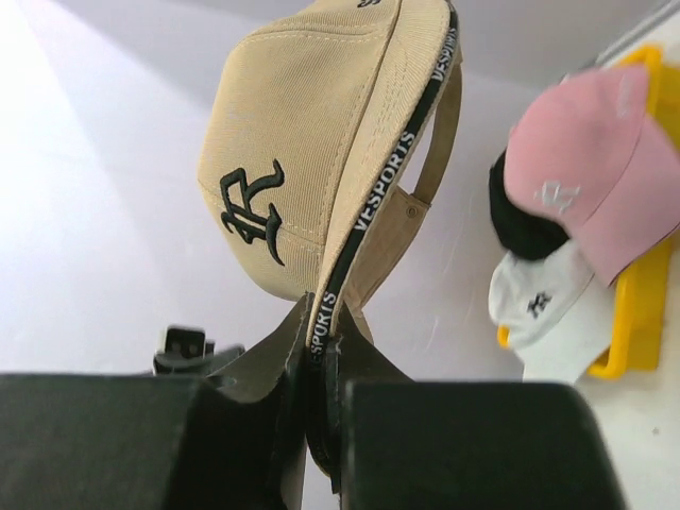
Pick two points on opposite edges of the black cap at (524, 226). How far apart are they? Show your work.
Real span ≈ 15.0 cm
Opposite edges: (488, 178), (547, 257)
Apparent span = √((547 − 488)² + (257 − 178)²) = 99 px
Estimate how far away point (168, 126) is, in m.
0.681
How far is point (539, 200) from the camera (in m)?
0.499
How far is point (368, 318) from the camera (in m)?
0.706
